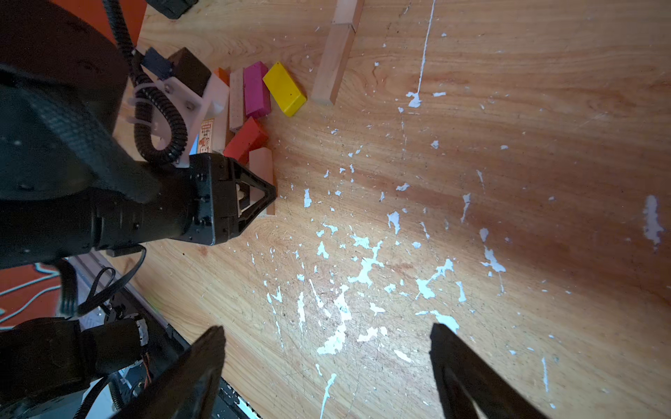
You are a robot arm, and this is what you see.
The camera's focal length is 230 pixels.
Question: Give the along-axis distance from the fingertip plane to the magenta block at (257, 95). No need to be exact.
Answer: 26 cm

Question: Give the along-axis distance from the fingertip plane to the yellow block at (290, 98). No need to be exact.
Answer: 23 cm

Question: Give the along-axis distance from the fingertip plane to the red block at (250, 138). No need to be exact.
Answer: 23 cm

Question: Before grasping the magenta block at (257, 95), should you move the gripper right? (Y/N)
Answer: N

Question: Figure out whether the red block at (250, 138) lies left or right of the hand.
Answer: left

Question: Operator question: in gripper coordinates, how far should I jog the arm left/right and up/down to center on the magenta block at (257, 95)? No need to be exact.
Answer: left 9 cm, up 7 cm

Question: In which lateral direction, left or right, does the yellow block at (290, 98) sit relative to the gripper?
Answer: left

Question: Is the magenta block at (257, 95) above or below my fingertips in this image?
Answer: above

